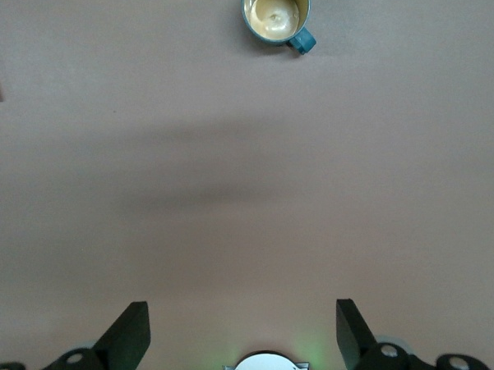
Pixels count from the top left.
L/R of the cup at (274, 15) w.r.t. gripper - Right.
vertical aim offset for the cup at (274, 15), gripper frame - Up: 27.7 centimeters.
